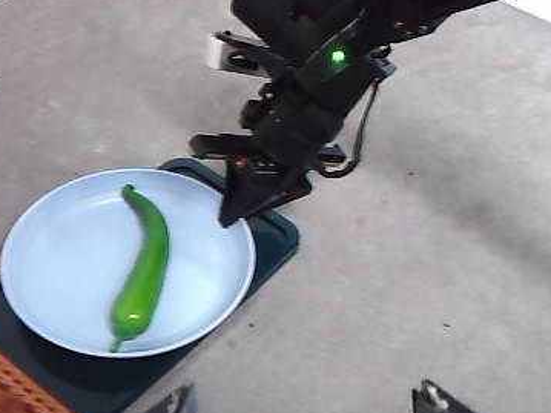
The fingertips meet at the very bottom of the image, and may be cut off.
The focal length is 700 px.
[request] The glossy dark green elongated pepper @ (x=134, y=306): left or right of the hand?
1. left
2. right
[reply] 1. left
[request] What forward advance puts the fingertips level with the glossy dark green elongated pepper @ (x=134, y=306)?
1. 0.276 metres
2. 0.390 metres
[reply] 2. 0.390 metres
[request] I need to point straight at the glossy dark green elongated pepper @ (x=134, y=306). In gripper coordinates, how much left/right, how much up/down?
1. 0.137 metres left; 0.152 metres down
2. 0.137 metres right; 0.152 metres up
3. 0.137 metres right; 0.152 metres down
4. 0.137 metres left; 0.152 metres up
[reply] 1. 0.137 metres left; 0.152 metres down
